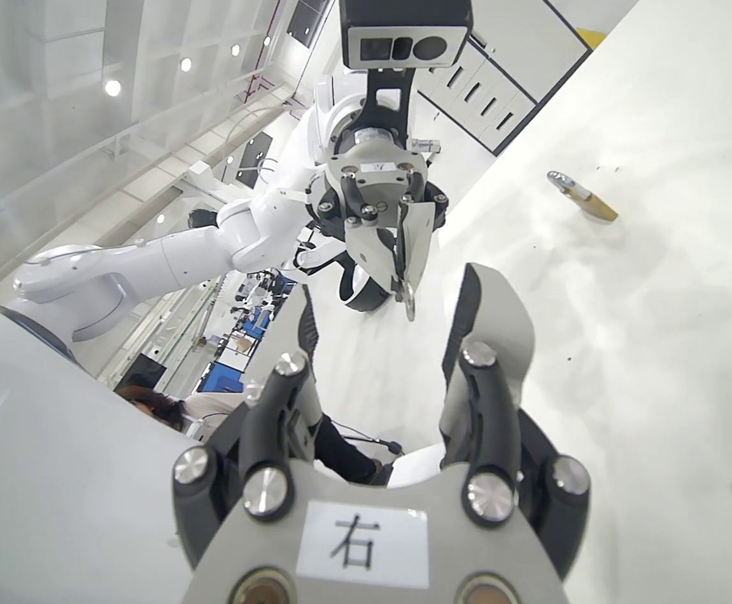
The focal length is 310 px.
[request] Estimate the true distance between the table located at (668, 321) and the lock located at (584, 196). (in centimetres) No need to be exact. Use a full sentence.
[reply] The straight-line distance between the table located at (668, 321) and the lock located at (584, 196) is 12 cm.
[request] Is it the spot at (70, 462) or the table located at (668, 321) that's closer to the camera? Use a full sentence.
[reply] Checking the spot at (70, 462) against the table located at (668, 321), the one with less depth is the table located at (668, 321).
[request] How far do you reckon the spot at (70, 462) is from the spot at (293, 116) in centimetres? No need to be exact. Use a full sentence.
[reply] The distance separating the spot at (70, 462) and the spot at (293, 116) is roughly 697 cm.
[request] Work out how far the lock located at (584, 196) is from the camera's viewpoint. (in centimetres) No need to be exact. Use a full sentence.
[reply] From where the picture was taken, the lock located at (584, 196) is about 25 cm away.
